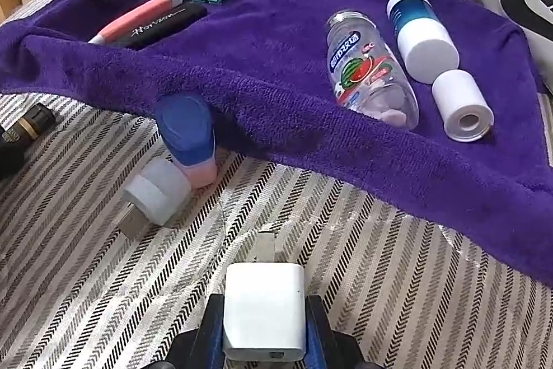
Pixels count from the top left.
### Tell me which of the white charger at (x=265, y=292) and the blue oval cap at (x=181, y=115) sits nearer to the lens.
the white charger

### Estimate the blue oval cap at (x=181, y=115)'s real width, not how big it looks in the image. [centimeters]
2.1 cm

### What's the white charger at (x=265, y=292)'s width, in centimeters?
2.5 cm

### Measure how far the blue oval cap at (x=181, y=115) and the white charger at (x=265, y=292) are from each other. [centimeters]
7.7 cm

